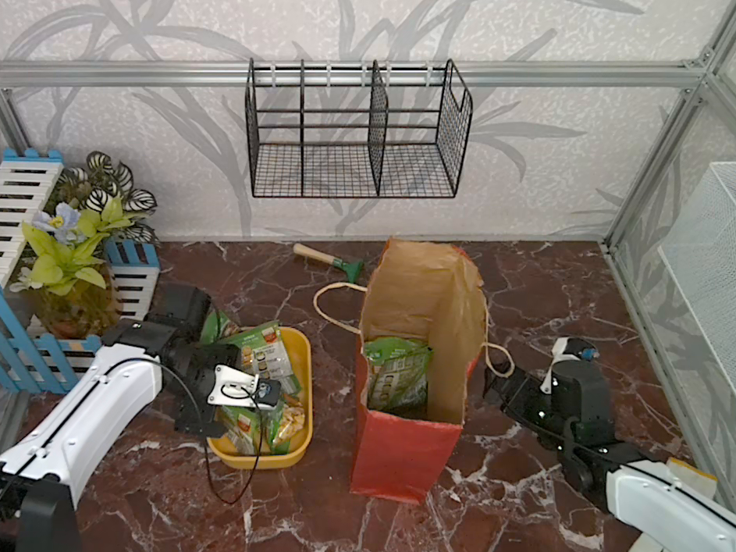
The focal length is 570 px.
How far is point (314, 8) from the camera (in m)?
0.904
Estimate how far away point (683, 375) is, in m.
1.063
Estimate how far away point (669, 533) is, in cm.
54.4
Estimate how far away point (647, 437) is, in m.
0.948
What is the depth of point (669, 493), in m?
0.562
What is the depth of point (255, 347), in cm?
99.2
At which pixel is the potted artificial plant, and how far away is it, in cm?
(71, 271), 85.1 cm
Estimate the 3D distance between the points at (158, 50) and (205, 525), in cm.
76.1
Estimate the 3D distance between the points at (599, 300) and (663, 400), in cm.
22.6
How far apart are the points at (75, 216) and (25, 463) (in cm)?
49.1
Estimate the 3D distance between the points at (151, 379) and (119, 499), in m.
0.402
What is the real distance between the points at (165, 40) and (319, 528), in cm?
80.8
